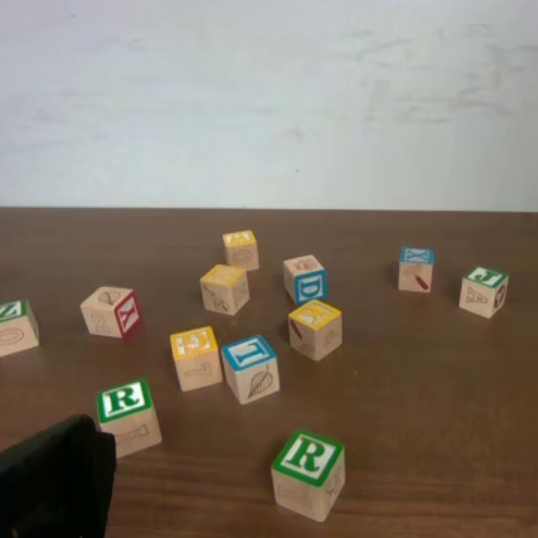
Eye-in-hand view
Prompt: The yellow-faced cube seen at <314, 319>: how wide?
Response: Approximately 3.9 centimeters

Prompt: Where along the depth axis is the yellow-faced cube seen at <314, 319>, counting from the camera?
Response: Approximately 36.9 centimeters

